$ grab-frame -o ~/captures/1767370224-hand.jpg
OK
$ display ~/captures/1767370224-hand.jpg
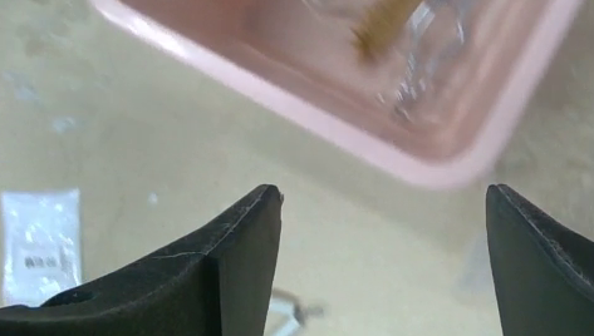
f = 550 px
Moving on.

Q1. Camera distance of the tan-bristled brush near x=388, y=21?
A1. 36.8 centimeters.

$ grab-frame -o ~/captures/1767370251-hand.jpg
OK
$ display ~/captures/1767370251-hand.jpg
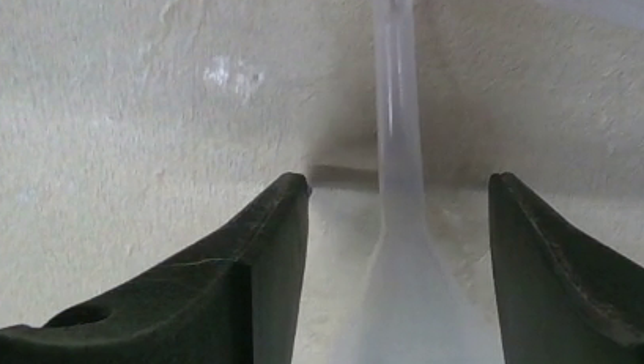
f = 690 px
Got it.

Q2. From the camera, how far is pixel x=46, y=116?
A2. 16.0 centimeters.

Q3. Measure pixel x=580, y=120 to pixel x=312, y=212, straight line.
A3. 6.5 centimeters.

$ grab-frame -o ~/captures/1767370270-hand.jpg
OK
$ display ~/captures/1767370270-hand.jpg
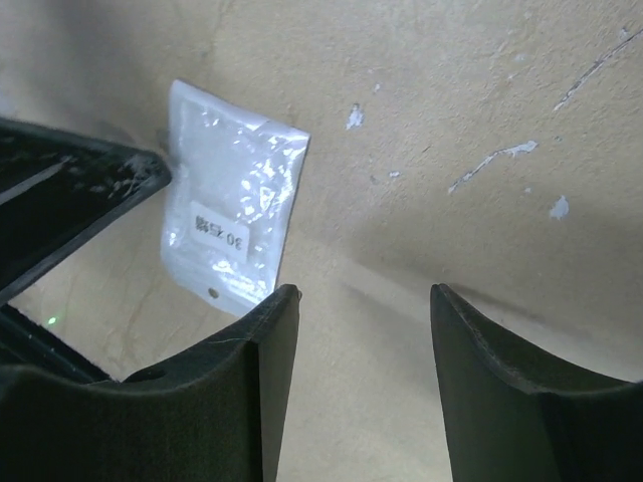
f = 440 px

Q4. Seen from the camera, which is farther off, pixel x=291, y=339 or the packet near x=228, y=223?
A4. The packet near x=228, y=223.

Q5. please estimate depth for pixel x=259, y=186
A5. 17.5 centimeters.

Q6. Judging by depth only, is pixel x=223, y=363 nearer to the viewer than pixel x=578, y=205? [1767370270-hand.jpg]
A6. Yes.

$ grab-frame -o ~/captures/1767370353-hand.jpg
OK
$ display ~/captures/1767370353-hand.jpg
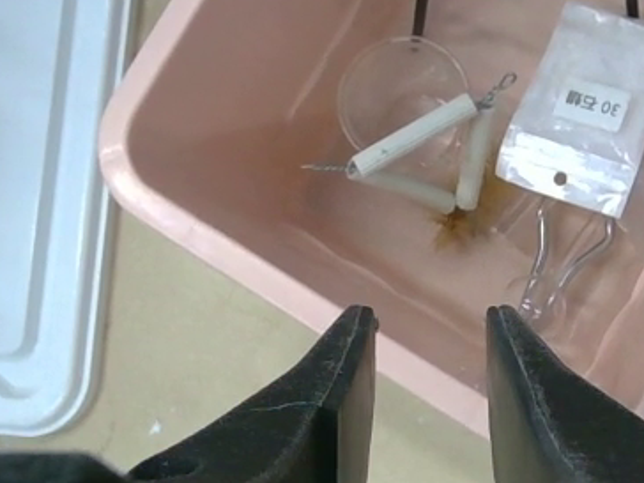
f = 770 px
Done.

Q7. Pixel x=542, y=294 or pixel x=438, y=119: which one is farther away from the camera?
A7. Pixel x=542, y=294.

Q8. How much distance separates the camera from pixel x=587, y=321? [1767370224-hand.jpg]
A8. 6.9 centimeters.

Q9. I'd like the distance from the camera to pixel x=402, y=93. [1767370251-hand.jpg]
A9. 14.4 centimeters.

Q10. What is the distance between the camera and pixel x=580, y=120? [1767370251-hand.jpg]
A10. 14.1 centimeters.

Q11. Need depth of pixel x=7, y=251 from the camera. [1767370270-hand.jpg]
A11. 14.5 centimeters.

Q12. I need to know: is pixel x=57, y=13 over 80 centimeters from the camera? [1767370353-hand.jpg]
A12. No.

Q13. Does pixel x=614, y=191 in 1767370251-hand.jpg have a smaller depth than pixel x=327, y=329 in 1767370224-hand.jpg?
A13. Yes.

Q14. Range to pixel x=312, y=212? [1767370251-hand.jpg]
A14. 16.4 centimeters.

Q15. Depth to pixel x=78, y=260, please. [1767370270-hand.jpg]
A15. 25.7 centimeters.

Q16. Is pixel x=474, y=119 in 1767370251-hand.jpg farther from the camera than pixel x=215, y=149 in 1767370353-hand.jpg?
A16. No.

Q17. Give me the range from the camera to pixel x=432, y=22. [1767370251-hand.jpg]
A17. 13.4 centimeters.

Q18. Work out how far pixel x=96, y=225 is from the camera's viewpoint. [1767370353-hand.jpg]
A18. 43.7 centimeters.

